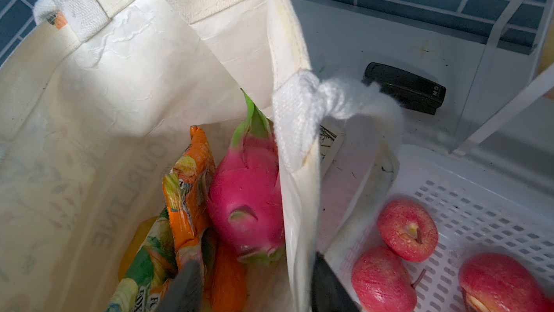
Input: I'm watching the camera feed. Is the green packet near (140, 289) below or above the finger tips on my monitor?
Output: The green packet near (140, 289) appears below the finger tips in the photo.
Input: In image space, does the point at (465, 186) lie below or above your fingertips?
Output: The point at (465, 186) appears above the fingertips in the shot.
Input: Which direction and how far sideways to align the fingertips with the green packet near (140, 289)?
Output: 7.3 cm to the left, approximately.
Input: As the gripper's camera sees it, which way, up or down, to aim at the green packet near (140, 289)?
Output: Go down.
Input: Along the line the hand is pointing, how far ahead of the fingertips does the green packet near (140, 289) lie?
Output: 5.2 cm.
